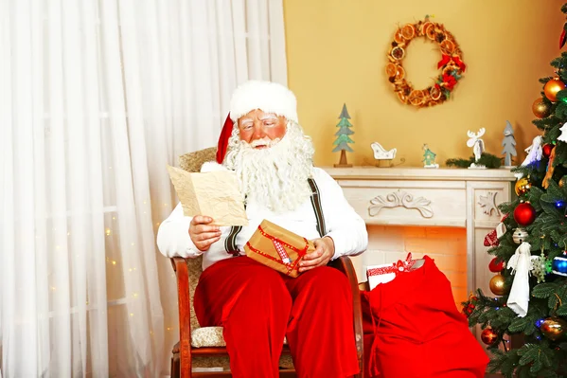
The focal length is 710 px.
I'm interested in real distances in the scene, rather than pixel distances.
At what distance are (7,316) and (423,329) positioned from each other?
1.63 m

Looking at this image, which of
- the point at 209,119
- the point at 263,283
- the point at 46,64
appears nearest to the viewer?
the point at 263,283

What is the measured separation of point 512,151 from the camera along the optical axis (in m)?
3.70

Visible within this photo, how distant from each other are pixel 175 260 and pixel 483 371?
1.20 meters

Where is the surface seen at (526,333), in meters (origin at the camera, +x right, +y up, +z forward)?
(0.98, -0.58, 2.85)

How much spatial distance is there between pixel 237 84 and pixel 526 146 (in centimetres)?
162

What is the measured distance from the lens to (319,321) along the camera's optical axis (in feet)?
7.68

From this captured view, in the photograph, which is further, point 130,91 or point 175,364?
point 130,91

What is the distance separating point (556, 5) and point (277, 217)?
2023 millimetres

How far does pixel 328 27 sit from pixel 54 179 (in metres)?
2.11

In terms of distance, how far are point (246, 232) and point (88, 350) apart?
1.02 metres

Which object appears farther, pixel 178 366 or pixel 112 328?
pixel 112 328

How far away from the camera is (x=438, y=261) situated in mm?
4204

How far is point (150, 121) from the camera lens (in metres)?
3.50

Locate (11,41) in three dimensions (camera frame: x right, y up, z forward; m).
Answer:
(-1.10, 0.60, 2.85)

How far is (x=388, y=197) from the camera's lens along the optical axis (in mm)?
3895

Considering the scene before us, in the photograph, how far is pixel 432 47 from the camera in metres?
4.06

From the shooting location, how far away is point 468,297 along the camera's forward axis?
3.67 meters

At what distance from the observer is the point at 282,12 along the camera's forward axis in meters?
4.39

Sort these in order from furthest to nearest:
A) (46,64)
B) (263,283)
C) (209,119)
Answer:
1. (209,119)
2. (46,64)
3. (263,283)

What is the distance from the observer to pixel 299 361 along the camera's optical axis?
2.34 m

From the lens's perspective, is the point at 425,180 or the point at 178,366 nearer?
the point at 178,366

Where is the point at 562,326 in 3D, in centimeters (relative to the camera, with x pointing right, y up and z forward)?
(109, -54, 277)
